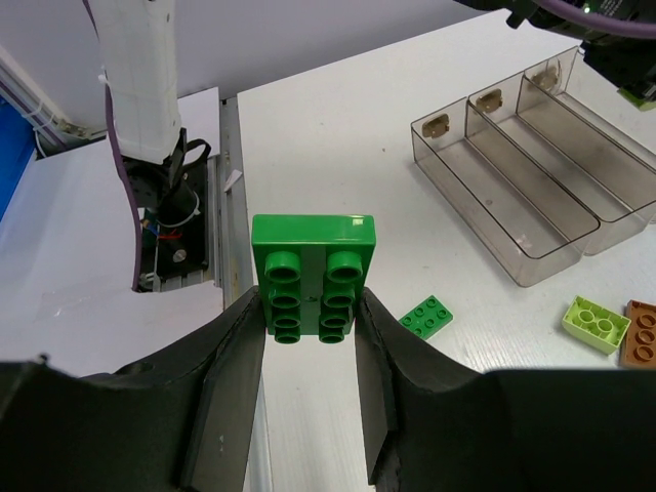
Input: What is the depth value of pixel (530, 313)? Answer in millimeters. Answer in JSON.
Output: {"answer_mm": 402}
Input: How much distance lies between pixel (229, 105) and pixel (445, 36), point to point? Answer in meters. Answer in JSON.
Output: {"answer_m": 0.40}
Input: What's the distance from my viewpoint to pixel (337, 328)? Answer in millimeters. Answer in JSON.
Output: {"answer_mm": 142}
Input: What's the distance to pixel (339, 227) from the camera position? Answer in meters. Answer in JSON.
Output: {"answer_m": 0.10}
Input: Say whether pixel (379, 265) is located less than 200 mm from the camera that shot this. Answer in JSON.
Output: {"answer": false}
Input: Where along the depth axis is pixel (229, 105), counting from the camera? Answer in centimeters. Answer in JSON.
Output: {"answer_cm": 73}
